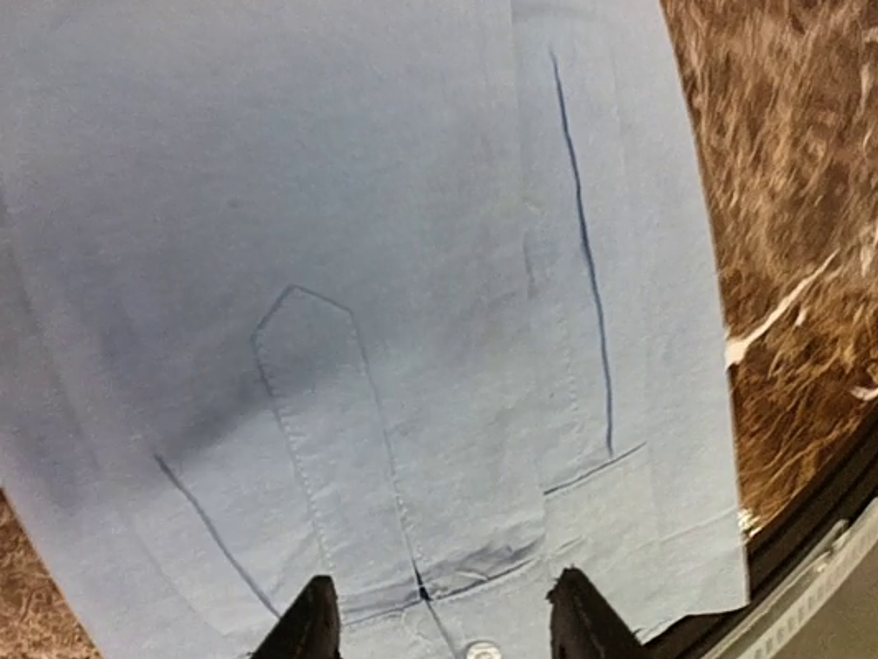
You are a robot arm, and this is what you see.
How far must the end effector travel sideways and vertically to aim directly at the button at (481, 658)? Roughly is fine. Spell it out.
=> right by two centimetres and down by eleven centimetres
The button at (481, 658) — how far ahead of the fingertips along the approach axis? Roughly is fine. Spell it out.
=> five centimetres
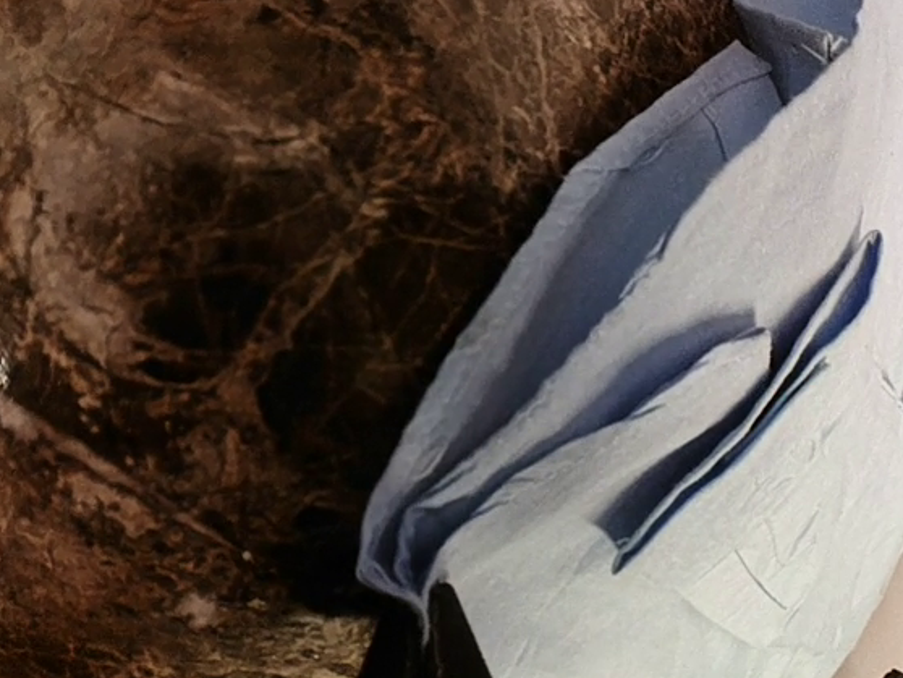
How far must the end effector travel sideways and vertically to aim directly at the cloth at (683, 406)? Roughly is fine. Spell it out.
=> right by five centimetres and up by three centimetres
